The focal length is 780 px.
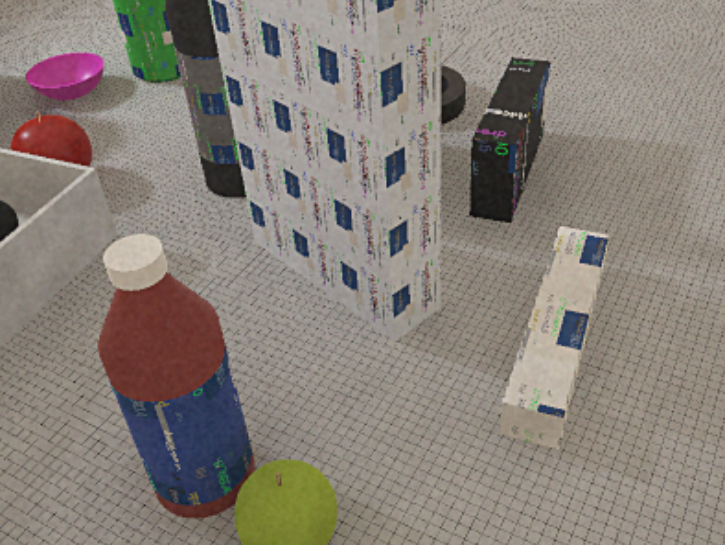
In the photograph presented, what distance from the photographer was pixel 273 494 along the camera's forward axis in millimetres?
449

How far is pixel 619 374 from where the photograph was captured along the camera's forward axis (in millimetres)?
571

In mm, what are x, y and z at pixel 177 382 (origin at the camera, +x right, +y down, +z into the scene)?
(-100, 59, 424)

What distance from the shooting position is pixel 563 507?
49.3 centimetres

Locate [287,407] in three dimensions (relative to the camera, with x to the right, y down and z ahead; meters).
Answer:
(-0.054, 0.098, 0.568)

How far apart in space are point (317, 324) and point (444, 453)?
6.21 inches

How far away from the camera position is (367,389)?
1.890 feet

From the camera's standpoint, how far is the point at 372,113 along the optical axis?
0.484 metres

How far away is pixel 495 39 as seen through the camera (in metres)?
1.004

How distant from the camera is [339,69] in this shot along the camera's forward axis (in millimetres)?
487

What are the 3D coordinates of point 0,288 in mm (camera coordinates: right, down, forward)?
(-285, 12, 620)

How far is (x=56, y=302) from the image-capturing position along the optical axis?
0.671 m

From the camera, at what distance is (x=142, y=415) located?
1.441 ft

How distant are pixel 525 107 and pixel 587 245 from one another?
0.151 m
